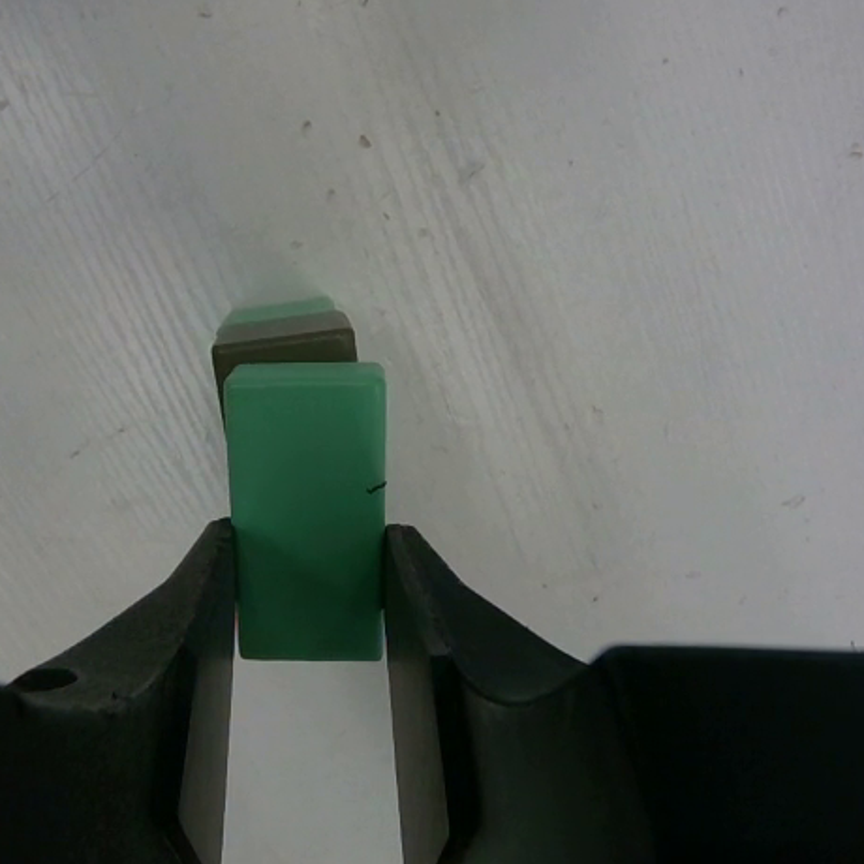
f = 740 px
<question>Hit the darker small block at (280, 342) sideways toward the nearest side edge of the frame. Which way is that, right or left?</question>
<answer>left</answer>
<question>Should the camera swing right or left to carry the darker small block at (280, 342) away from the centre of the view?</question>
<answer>right</answer>
